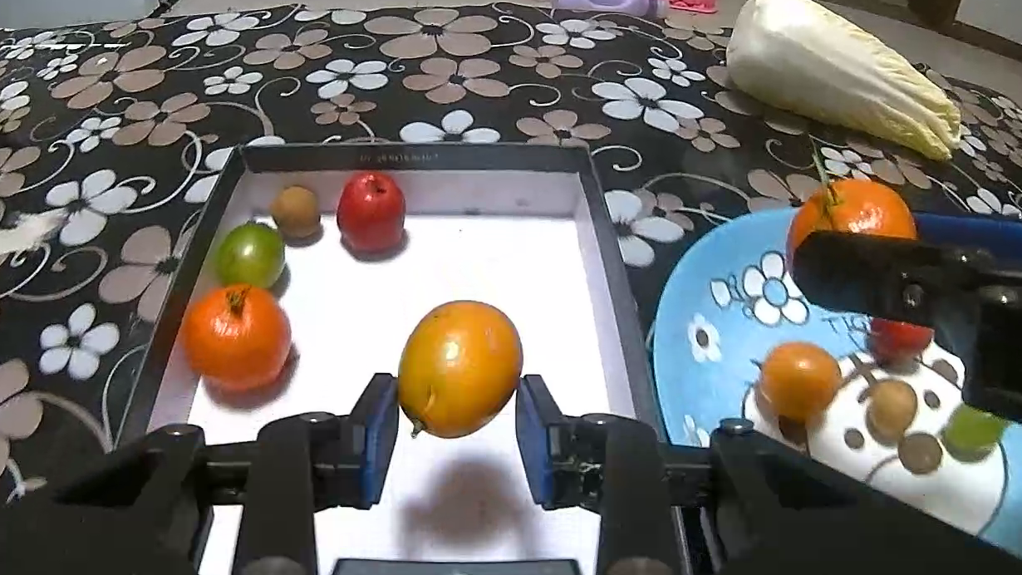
(1) If this photo were rotated 180 degrees, which would then sit nearer the top edge, the smooth oval yellow fruit located at (461, 362) or the orange located at (844, 205)?
Solution: the smooth oval yellow fruit
(2) If the arm was aimed at the orange located at (844, 205) but stopped at the smooth oval yellow fruit located at (461, 362), on which side of its target did it miss, left or right?
Solution: left
(3) Pushing it toward the image centre, which direction does the orange located at (844, 205) go: left or right?
Solution: left
